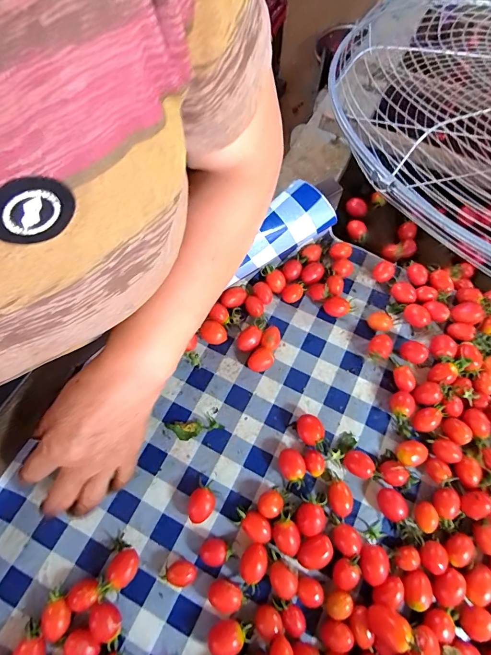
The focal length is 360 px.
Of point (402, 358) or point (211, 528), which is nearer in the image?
point (211, 528)

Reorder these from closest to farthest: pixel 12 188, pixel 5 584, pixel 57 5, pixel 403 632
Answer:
pixel 57 5 < pixel 12 188 < pixel 403 632 < pixel 5 584

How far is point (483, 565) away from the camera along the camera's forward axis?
1.107 feet

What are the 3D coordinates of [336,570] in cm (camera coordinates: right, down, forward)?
(8.4, 22.4, 33.0)

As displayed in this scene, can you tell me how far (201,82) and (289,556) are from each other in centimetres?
38.0

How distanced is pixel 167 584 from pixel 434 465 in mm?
283

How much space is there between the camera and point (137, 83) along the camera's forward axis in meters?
0.15

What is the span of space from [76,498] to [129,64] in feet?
0.99

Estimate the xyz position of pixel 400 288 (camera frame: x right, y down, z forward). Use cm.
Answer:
(19.3, -4.8, 44.7)

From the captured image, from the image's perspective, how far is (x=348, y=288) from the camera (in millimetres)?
465

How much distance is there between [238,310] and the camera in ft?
1.40

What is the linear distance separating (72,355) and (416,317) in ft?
1.25

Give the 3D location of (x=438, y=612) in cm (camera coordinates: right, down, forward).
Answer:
(17.2, 25.5, 32.0)

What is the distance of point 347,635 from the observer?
30.6 cm

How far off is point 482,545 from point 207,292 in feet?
1.16

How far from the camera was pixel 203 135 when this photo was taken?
0.726ft

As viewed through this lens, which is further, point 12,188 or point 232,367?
point 232,367

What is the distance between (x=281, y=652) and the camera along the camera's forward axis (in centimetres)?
29.4

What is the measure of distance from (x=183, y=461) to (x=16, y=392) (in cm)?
16.8

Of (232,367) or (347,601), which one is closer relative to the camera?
(347,601)

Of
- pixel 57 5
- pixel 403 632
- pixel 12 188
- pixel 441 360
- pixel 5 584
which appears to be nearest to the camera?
pixel 57 5

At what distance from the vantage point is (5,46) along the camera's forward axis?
0.407 feet

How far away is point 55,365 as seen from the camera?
327mm
